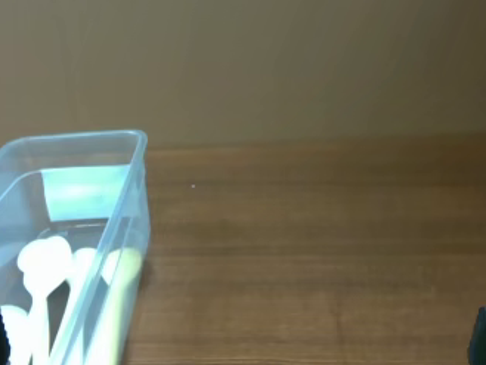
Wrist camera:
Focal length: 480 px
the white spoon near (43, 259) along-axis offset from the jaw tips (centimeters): 25.7
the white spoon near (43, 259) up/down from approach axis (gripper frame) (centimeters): down by 17.9
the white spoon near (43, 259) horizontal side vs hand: left
